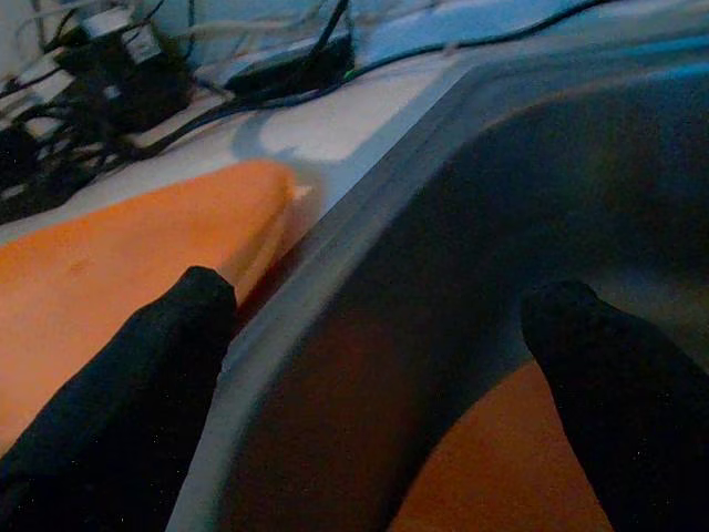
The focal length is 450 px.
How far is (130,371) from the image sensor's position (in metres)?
0.063

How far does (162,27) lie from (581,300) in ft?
2.056

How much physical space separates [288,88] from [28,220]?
274mm

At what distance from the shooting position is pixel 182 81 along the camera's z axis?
1.849ft

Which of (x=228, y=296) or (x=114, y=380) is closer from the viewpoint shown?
(x=114, y=380)

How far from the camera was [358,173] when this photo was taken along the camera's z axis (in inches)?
10.23

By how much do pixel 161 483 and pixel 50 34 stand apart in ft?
2.331

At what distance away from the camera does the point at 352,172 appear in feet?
0.865

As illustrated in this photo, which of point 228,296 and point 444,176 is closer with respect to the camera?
point 228,296

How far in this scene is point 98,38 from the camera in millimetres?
504

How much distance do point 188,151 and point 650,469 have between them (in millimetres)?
421

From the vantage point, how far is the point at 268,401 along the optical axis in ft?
0.490

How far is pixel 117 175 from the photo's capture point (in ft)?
1.401

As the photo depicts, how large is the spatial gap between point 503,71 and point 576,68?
0.156 ft

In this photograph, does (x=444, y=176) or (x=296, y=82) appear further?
(x=296, y=82)

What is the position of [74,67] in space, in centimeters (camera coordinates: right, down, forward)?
(-32.9, -22.6, 51.6)

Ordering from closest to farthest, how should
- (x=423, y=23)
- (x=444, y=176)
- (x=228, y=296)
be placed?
(x=228, y=296) → (x=444, y=176) → (x=423, y=23)

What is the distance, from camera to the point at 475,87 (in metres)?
0.301

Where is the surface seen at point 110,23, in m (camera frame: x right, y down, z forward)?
(-0.285, -0.275, 0.512)

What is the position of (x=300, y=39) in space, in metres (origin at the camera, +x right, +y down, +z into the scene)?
(-0.056, -0.232, 0.463)

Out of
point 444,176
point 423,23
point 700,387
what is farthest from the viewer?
point 423,23

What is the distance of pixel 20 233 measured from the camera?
38.8cm

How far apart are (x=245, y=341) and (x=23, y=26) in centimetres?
69.4
